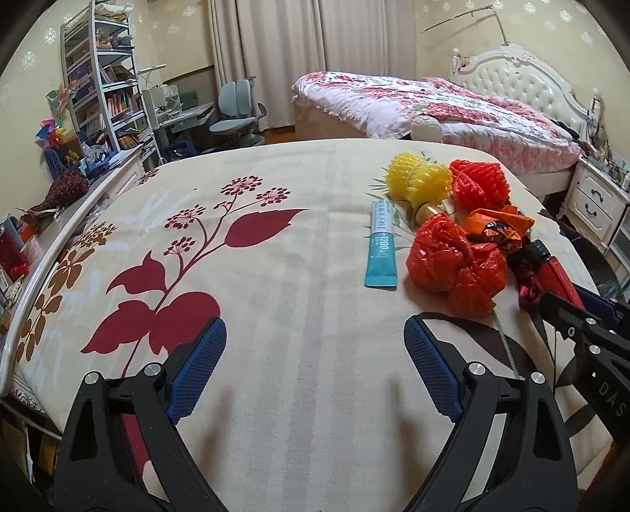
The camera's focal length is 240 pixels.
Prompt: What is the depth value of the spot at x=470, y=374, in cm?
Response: It's 6.3 cm away.

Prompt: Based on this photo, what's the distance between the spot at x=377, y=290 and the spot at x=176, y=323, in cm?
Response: My estimate is 15.1 cm.

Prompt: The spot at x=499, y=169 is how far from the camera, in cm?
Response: Maybe 17.8 cm.

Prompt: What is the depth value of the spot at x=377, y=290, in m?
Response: Approximately 0.166 m.

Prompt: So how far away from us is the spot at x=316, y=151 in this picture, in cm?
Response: Looks like 37.1 cm.

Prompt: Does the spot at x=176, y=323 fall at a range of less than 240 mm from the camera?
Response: yes

